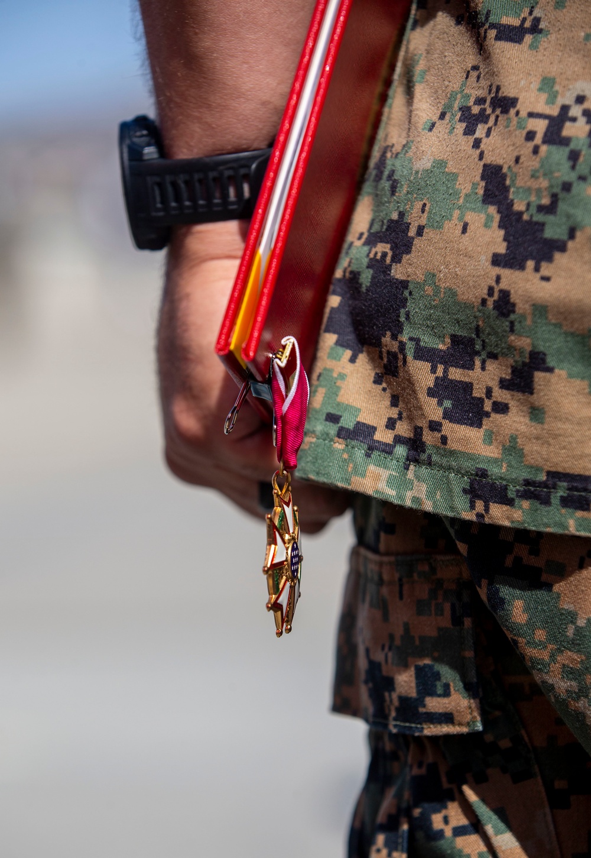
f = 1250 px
The physical width of the black wristwatch comes out to 0.054 meters.
The span of the pink and white ribbon at <290, 405> along its longest direction is 0.048 meters.
The camera sees the gold medal at a depth of 0.450 meters.
The distance from the camera to the black wristwatch comes out to 0.523 meters.
The overall length of the gold medal works out to 0.063 meters.
